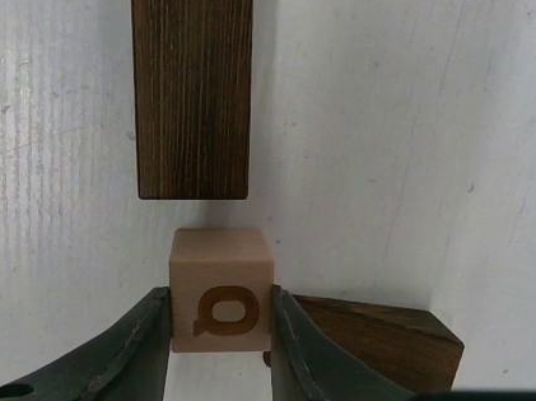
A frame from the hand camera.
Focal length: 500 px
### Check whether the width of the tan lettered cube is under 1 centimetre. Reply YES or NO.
NO

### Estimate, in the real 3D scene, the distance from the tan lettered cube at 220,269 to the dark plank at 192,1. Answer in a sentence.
I get 6.9 centimetres.

